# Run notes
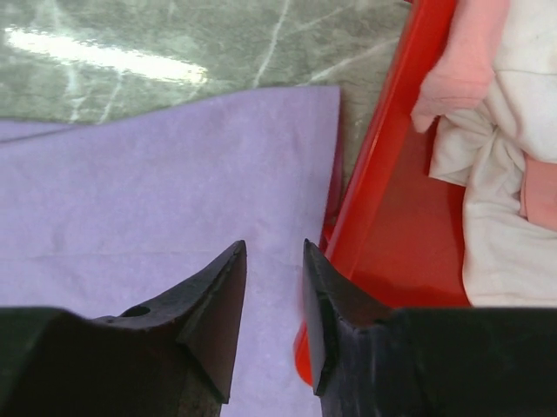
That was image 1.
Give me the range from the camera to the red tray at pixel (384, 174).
15.9 centimetres.

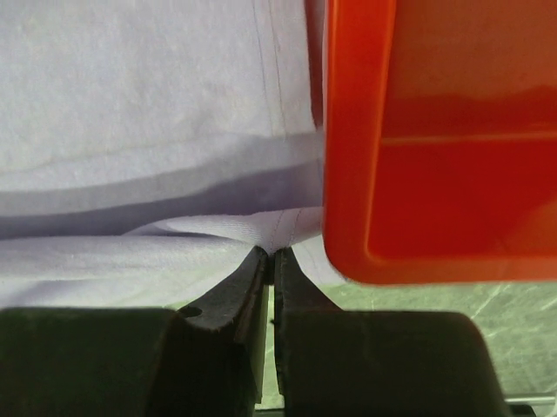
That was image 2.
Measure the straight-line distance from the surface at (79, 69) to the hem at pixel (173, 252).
10.4 centimetres.

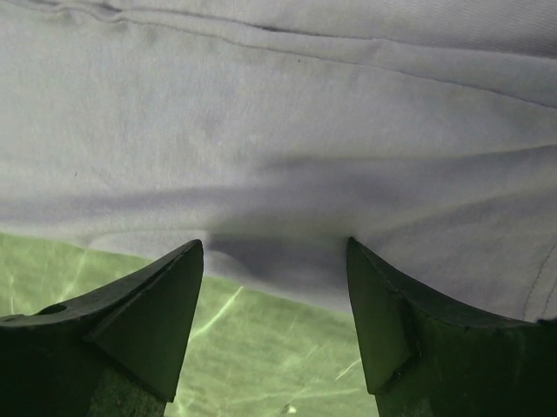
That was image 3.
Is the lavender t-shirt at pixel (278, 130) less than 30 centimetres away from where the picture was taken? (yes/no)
Yes.

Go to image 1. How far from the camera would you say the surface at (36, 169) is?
22.4 centimetres.

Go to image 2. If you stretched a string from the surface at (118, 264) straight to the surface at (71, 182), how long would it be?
5.5 centimetres.

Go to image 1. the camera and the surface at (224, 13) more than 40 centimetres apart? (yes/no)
No.

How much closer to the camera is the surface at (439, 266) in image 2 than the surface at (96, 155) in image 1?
11.2 centimetres.

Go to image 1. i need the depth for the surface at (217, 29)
20.6 centimetres.

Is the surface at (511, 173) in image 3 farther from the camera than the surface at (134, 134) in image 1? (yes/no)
No.

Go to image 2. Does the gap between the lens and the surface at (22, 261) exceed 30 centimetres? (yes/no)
No.

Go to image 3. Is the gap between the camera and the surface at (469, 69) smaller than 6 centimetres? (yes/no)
No.

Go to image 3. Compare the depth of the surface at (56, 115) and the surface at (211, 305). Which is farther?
The surface at (211, 305).

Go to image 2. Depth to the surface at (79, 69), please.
15.0 centimetres.

